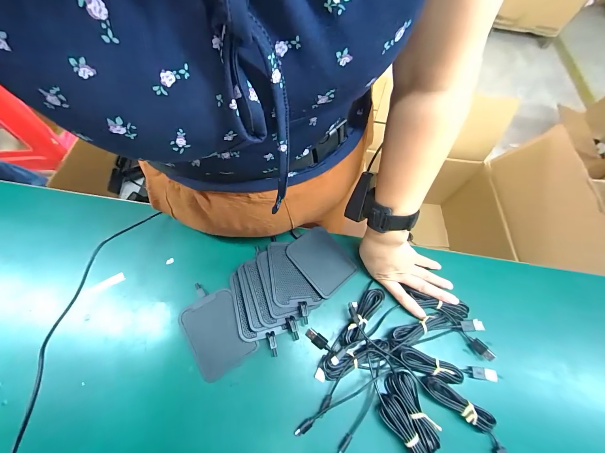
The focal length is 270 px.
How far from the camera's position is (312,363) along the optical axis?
1.217 ft

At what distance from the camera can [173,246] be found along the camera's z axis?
433 mm

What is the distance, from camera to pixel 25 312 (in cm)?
36.9

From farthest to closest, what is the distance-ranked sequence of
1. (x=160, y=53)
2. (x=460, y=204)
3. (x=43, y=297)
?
(x=460, y=204), (x=43, y=297), (x=160, y=53)

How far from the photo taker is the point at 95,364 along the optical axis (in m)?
0.35

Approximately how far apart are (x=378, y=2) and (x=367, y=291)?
0.34 meters

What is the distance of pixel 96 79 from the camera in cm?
12.5

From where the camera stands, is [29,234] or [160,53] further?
[29,234]

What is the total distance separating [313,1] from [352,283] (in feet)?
1.17

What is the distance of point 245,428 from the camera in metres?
0.34

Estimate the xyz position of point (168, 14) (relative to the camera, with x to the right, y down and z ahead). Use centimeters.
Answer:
(-5.9, -9.3, 11.9)

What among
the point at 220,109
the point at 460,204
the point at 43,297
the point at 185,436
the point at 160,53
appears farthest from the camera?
the point at 460,204

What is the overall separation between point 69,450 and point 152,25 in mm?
436

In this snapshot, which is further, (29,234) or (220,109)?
(29,234)

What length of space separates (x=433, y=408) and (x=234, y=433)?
0.26 meters

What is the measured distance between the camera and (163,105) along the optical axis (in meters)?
0.14

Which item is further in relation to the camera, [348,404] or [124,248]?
[124,248]

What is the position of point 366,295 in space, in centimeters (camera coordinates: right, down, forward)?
(9.5, 10.2, 39.8)

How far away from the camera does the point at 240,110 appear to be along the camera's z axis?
0.15 m

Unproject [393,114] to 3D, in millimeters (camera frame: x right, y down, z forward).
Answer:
(94, -115, 278)

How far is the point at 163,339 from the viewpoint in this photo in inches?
15.40

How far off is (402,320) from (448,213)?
2.416ft
